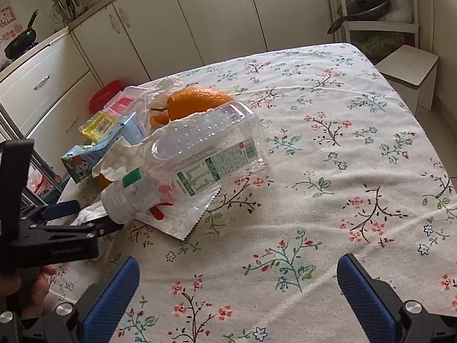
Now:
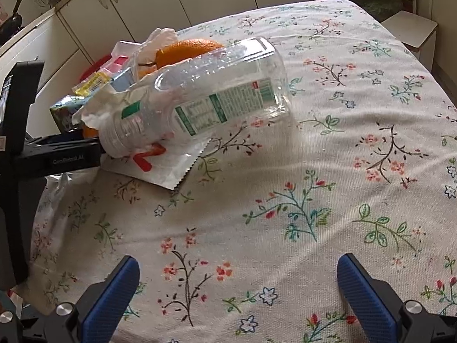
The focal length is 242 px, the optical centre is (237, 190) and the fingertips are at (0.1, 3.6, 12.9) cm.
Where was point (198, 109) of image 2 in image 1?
[196, 173]
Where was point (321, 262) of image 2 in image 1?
[304, 309]
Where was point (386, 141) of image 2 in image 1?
[370, 203]
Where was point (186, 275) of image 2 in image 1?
[193, 314]
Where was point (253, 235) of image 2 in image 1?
[250, 284]
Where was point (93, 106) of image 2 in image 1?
[110, 158]
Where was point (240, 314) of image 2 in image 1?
out of view
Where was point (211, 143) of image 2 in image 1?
[216, 198]
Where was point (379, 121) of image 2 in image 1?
[366, 183]
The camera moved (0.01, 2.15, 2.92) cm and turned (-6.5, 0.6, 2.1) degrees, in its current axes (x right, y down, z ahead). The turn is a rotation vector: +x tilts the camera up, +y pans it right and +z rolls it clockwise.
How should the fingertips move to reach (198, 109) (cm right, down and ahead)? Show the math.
In image 1: (196, 173)
Lens distortion: too large to triangulate
Estimated depth ≈ 16.7 cm
Right of the camera ≈ -2.9 cm
Down from the camera ≈ -5.9 cm
Offset = (right, down, depth) - fingertips = (-2.9, -5.9, 16.7) - (0.1, 3.6, 12.9) = (-3.0, -9.5, 3.8) cm
Would closing now pinch that exact spot? no
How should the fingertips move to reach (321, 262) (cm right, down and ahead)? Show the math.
In image 1: (304, 309)
Lens distortion: too large to triangulate
Estimated depth ≈ 11.8 cm
Right of the camera ≈ 4.4 cm
Down from the camera ≈ 3.8 cm
Offset = (right, down, depth) - fingertips = (4.4, 3.8, 11.8) - (0.1, 3.6, 12.9) = (4.3, 0.2, -1.1) cm
Would closing now pinch that exact spot? maybe
